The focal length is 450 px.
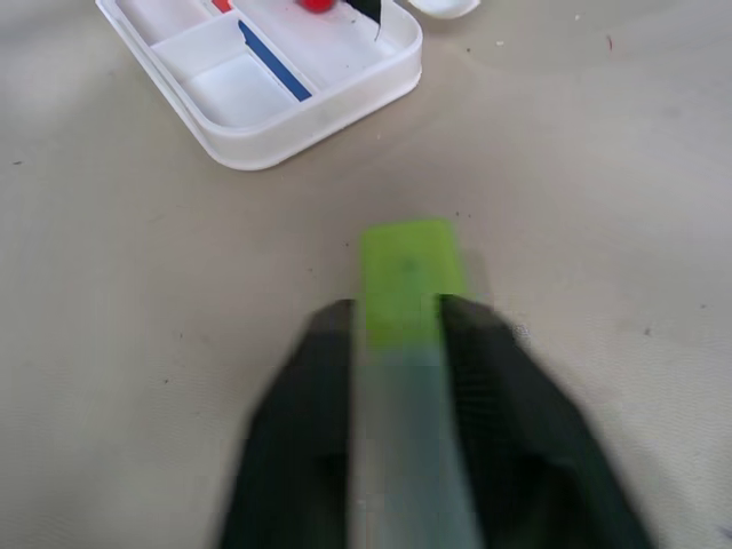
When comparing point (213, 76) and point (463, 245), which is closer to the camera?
point (463, 245)

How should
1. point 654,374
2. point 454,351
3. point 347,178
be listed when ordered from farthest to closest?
point 347,178 → point 654,374 → point 454,351

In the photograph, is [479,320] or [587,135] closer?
[479,320]

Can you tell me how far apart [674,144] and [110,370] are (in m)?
0.18

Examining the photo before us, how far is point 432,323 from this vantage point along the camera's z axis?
10.7cm

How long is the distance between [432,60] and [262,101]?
66 mm

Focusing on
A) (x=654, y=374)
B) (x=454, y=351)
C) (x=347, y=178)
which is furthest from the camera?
(x=347, y=178)

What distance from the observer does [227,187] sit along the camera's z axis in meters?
0.15

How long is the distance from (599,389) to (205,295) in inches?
4.15

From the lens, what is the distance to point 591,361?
111 millimetres

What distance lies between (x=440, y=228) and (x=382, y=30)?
0.10 m

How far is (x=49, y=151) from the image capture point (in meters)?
0.16

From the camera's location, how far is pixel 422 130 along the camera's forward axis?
0.505 feet

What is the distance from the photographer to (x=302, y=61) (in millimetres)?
173

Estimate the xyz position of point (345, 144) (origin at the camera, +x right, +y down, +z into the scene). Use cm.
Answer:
(-0.5, -4.4, 15.4)

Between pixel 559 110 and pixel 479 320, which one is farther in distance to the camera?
pixel 559 110

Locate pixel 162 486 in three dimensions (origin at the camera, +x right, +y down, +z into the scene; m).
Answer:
(-0.045, 0.048, 0.102)

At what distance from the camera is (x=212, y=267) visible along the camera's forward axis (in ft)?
0.43

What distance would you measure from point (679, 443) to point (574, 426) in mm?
56

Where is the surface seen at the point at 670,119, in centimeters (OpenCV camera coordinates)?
(10.2, -5.1, 14.6)

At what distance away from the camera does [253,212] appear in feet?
0.47

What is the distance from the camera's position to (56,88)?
0.18 meters

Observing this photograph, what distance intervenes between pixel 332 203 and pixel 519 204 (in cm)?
5.6
